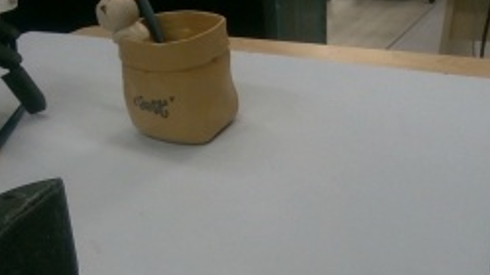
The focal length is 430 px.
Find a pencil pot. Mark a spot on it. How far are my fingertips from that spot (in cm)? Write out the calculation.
Where the fingertips would meet: pixel (287, 229), depth ≈ 11.2 cm
Pencil pot: pixel (180, 91), depth ≈ 28.9 cm
Forward = object depth − fingertip depth = 28.9 − 11.2 = 17.7 cm
Right of the fingertips ≈ -5.8 cm
Down from the fingertips ≈ -8.3 cm
Total distance = √(forward² + right² + down²) = √(17.7² + (-5.8)² + (-8.3)²) = 20.4 cm
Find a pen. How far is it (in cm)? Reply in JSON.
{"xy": [6, 130], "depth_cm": 36.6}
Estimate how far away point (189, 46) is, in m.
0.273
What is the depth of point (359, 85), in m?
0.371
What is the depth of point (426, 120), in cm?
30.8
